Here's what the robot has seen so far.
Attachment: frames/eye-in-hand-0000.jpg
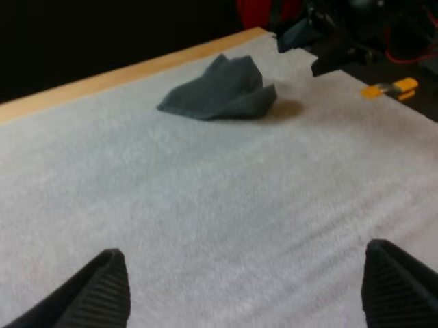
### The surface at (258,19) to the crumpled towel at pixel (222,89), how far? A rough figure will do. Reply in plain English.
The Euclidean distance from the surface at (258,19) to the crumpled towel at pixel (222,89) measures 40 cm.

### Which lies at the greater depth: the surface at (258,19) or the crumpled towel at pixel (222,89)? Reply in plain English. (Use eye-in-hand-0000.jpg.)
Of the surface at (258,19) and the crumpled towel at pixel (222,89), the one sitting further away is the surface at (258,19).

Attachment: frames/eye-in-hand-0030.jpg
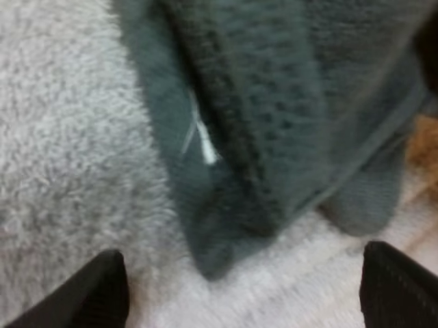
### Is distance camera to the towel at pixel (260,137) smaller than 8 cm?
no

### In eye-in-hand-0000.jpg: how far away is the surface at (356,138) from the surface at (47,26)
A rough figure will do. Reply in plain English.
As the crow flies, the surface at (47,26) to the surface at (356,138) is 62 cm.

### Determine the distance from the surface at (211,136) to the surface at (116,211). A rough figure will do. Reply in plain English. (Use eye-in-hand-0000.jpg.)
The surface at (211,136) and the surface at (116,211) sit about 20 cm from each other.

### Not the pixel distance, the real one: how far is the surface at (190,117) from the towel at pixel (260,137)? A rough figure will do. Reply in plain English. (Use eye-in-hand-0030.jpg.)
The towel at pixel (260,137) lies at a distance from the surface at (190,117) of about 2 cm.

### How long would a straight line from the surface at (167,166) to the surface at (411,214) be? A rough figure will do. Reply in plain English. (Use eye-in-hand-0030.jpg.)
The surface at (167,166) and the surface at (411,214) are 16 cm apart.

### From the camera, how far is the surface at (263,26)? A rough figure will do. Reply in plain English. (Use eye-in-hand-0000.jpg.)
From where the picture was taken, the surface at (263,26) is about 106 cm away.

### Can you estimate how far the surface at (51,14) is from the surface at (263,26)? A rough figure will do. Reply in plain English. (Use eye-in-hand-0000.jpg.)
The straight-line distance between the surface at (263,26) and the surface at (51,14) is 50 cm.

